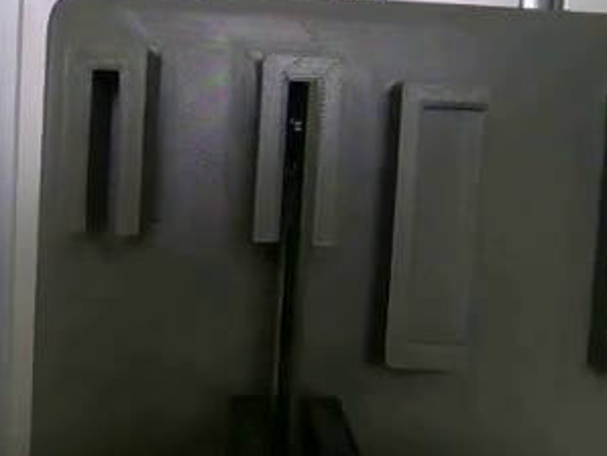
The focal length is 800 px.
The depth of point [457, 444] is 17.9 cm.
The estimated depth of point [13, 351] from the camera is 17.5 cm.
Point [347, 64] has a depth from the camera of 16.8 cm.
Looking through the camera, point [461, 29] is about 17.0 cm away.
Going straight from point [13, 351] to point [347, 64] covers 9.6 cm.
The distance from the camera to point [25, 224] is 17.2 cm.
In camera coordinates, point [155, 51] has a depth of 16.4 cm.
